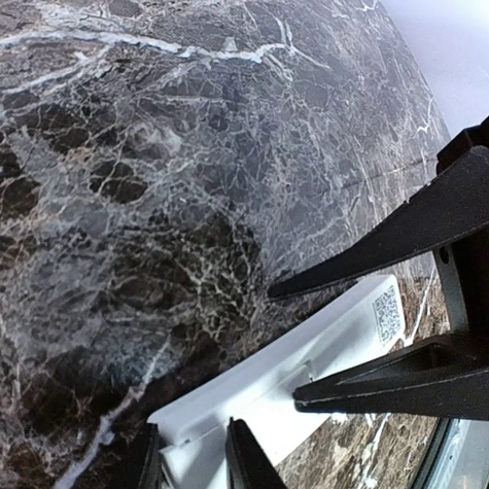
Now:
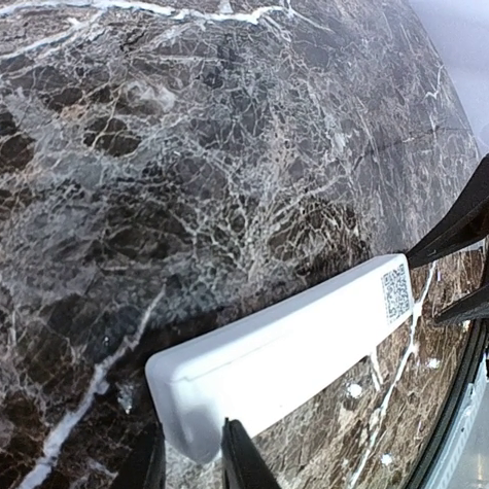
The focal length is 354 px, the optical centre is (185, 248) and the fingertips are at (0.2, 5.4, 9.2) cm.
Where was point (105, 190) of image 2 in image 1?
[111, 239]
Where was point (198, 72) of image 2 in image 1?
[203, 114]
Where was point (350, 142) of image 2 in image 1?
[347, 183]
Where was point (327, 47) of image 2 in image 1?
[327, 86]
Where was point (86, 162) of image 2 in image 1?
[92, 209]
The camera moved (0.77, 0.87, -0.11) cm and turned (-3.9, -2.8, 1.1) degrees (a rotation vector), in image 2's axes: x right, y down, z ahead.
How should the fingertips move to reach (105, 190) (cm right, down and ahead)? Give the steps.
Match in image 1: (111, 239)
Lens distortion: small
Without the rotation = (111, 239) rotated by (3.9, 2.8, -1.1) degrees = (128, 216)
Disparity in y = 216 − 190 = 26 px
Pixels from centre = 216 − 248 = -32 px
Depth = (focal length × move down − pixels from centre × move ahead) / disparity = (354 × 0.87 − (-32) × (-0.11)) / 26 = (307.98 − 3.52) / 26 = 304.46 / 26 = 11.7 cm
Right of the camera = (x − centre x) × depth / focal length = (105 − 185) × 11.7 / 354 = -2.6 cm
Down from the camera = (y − centre y) × depth / focal length = (190 − 248) × 11.7 / 354 = -1.9 cm
From the fingertips = (right, down, depth) − fingertips = (-2.6, -1.9, 11.7) − (0.2, 5.4, 9.2) = (-2.8, -7.3, 2.5) cm
Would the fingertips close on that exact spot? no
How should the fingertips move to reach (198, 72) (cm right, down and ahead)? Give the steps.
Match in image 1: (203, 114)
Lens distortion: large, but it mostly cancels out here
Without the rotation = (203, 114) rotated by (3.9, 2.8, -1.1) degrees = (218, 85)
Disparity in x = 218 − 198 = 20 px
Pixels from centre = 218 − 185 = 33 px
Depth = (focal length × move right − pixels from centre × move ahead) / disparity = (354 × 0.77 − 33 × (-0.11)) / 20 = (272.58 − (-3.63)) / 20 = 276.21 / 20 = 13.8 cm
Right of the camera ≈ 0.5 cm
Down from the camera ≈ -7.5 cm
From the fingertips = (right, down, depth) − fingertips = (0.5, -7.5, 13.8) − (0.2, 5.4, 9.2) = (0.3, -12.9, 4.6) cm
Would the fingertips close on that exact spot? no
